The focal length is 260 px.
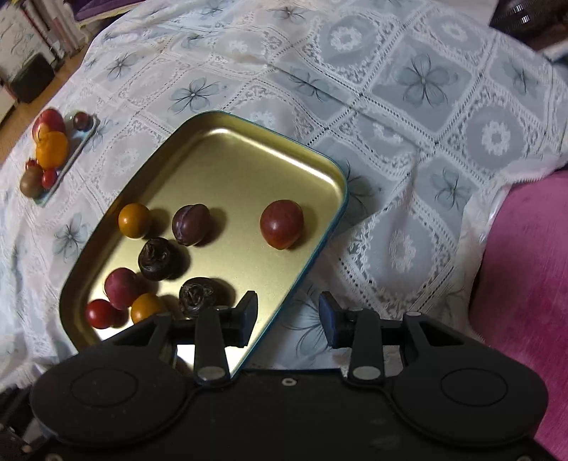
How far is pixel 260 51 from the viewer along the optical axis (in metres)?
0.301

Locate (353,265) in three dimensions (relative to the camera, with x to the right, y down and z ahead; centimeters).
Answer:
(5.8, 3.1, 24.0)

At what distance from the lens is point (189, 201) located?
261 mm

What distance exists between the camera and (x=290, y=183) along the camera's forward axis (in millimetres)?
255

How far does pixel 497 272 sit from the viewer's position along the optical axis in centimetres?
21.5

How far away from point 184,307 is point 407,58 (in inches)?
15.04

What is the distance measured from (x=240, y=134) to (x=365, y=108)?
0.171m

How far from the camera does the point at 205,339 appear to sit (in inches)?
2.81

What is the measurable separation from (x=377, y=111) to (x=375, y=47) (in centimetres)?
9.4

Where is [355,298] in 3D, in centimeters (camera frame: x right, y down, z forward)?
(6.1, 6.2, 23.9)

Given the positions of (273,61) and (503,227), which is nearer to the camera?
(503,227)

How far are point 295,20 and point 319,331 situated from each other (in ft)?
1.379

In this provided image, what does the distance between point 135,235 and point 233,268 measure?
0.353 ft

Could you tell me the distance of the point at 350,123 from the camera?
320 millimetres

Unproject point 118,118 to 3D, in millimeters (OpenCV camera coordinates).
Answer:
(-270, -179, 322)

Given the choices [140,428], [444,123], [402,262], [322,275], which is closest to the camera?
[140,428]

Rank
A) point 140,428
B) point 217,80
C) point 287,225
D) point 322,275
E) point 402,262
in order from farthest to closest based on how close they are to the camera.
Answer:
point 217,80
point 402,262
point 322,275
point 287,225
point 140,428

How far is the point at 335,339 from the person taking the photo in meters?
0.094

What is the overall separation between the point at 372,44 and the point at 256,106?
0.182 meters

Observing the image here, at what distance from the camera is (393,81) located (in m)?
0.285

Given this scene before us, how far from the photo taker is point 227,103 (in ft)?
1.007

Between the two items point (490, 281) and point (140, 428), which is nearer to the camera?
point (140, 428)

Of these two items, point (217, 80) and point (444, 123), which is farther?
point (217, 80)
